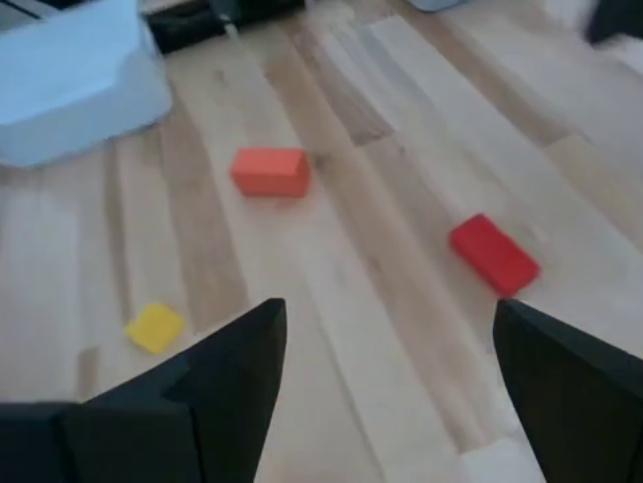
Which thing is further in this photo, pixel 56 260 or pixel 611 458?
pixel 56 260

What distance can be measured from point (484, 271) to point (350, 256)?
0.327 feet

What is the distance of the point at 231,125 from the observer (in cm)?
46.1

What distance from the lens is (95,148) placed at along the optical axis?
19.33 inches

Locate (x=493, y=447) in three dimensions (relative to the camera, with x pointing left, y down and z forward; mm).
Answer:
(-98, 117, 239)

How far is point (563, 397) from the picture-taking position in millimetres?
74

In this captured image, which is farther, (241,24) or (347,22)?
(241,24)

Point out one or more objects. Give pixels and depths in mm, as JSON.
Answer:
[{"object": "white tray", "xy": [54, 67], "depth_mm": 514}]

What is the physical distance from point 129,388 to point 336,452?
8.77 inches

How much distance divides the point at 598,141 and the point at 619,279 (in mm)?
131

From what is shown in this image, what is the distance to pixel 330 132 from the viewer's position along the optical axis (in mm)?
421

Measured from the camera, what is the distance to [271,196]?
0.39 meters

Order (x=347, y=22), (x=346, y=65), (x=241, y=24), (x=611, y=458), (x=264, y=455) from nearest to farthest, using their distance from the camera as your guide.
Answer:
1. (x=611, y=458)
2. (x=264, y=455)
3. (x=346, y=65)
4. (x=347, y=22)
5. (x=241, y=24)

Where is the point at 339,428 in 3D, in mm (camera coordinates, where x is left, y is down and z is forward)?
(-11, 114, 265)

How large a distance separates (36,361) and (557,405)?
0.38 metres

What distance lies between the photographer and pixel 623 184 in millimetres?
314

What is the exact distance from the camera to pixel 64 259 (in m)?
0.40

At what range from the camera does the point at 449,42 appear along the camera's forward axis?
46.1 cm
